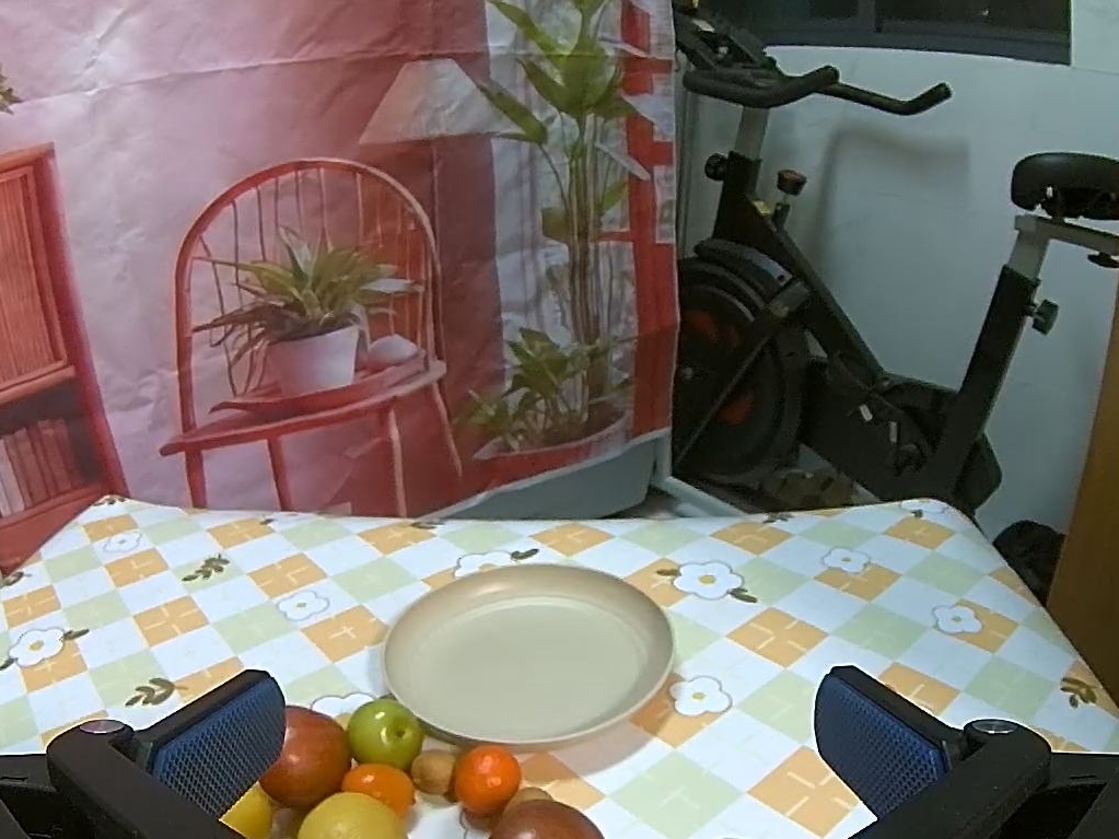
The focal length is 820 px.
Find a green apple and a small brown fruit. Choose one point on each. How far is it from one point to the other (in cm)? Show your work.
Green apple: at (386, 732), depth ≈ 45.1 cm
Small brown fruit: at (432, 772), depth ≈ 44.3 cm
Difference across the image ≈ 3.5 cm
Depth difference = 45.1 − 44.3 = 0.8 cm
Distance = √(difference across the image² + depth difference²) = √(3.5² + 0.8²) = 3.6 cm
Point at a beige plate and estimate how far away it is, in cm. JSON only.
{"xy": [528, 650], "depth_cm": 56.7}
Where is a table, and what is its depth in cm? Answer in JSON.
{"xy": [917, 650], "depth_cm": 53.7}
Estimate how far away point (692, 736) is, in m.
0.49
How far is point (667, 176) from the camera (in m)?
1.42
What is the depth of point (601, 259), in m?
1.39
